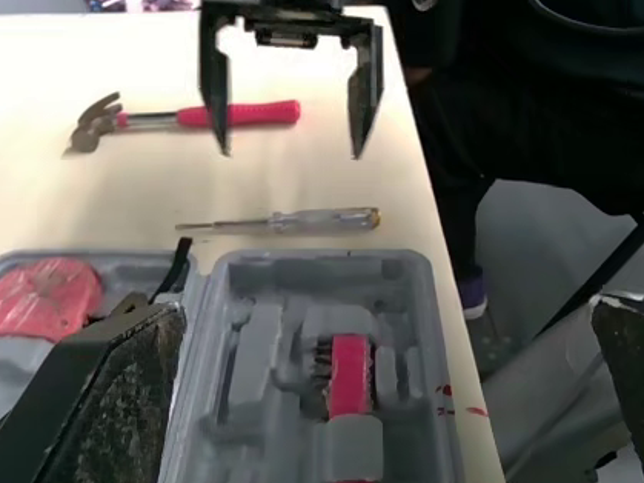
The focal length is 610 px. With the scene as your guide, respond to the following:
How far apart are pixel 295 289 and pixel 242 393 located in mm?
73

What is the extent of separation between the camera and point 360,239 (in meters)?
0.357

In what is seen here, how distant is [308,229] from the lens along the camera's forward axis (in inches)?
14.37

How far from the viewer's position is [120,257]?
0.333 metres

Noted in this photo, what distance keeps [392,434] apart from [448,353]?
0.200 ft

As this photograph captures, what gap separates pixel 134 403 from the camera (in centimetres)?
7.8

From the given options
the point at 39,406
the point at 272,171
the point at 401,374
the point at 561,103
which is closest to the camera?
the point at 39,406

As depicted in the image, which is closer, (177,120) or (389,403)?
(389,403)

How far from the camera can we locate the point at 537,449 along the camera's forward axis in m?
0.403

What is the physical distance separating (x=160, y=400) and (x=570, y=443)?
1.189 feet

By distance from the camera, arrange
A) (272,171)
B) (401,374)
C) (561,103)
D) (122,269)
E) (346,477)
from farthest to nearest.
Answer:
(561,103)
(272,171)
(122,269)
(401,374)
(346,477)

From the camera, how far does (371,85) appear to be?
332 millimetres

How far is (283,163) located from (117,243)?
0.128 meters

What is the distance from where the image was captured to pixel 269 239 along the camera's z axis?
1.178 ft

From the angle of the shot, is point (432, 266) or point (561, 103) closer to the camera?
point (432, 266)

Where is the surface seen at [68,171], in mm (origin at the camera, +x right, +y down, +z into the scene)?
(-181, -50, 431)

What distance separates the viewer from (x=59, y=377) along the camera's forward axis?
67 millimetres

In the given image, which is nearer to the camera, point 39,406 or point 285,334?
point 39,406

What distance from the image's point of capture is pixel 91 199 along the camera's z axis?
403 mm

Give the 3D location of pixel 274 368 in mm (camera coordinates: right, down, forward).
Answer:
(-21, 57, 268)

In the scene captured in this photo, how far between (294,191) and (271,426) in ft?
0.616

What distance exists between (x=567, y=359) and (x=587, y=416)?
0.119 feet

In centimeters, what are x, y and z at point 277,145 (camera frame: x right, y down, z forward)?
(-3.3, -7.1, 44.6)
